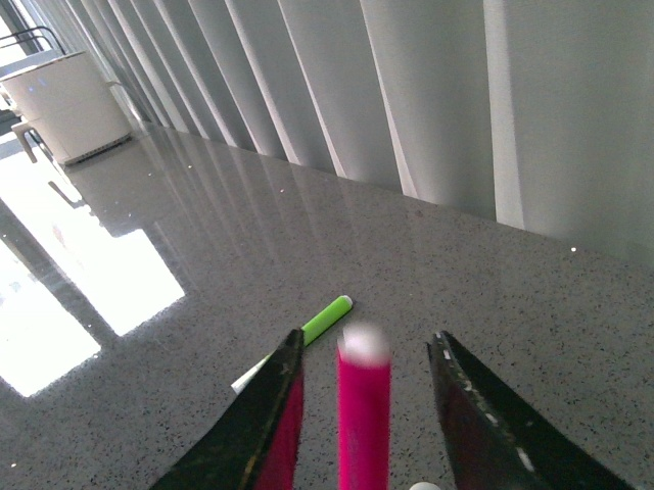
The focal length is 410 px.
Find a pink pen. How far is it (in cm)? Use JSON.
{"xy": [365, 414], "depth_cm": 10.6}
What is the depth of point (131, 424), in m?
0.349
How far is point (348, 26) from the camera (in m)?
0.472
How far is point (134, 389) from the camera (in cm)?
38.2
